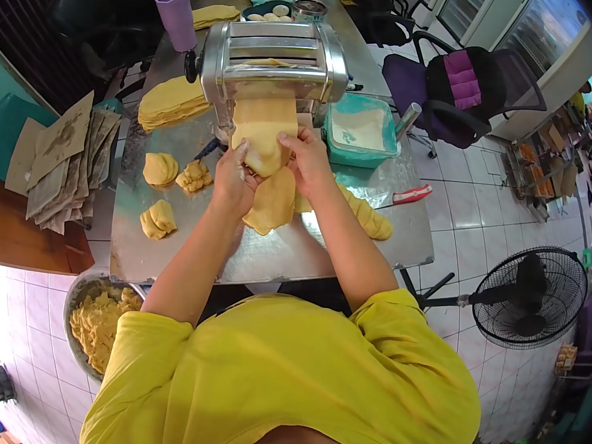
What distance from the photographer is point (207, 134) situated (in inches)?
19.51

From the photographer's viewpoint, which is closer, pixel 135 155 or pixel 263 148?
pixel 263 148

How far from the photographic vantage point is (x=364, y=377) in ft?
0.596

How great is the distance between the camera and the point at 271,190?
453 millimetres

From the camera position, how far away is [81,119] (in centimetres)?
54.4

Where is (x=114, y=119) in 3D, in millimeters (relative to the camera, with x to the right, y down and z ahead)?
(-655, -382, 666)

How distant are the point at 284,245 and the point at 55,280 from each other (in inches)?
55.71

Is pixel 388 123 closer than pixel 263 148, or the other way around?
pixel 263 148

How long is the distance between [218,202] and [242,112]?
0.512ft

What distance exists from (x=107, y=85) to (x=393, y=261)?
1.898 meters

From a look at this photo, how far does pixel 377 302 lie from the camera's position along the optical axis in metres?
0.314

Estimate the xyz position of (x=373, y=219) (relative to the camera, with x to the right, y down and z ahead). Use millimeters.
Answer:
(149, -5, 459)

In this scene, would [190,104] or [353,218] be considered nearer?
[353,218]

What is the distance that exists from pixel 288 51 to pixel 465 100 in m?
0.837

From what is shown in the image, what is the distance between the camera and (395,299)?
311mm

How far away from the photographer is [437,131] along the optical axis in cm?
86.5

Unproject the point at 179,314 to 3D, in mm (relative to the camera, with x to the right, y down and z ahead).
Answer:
(-159, 131, 298)

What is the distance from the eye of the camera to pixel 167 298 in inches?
11.56

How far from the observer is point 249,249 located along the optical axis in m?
0.451

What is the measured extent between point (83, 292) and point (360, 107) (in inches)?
38.20

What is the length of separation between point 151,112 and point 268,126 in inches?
12.57
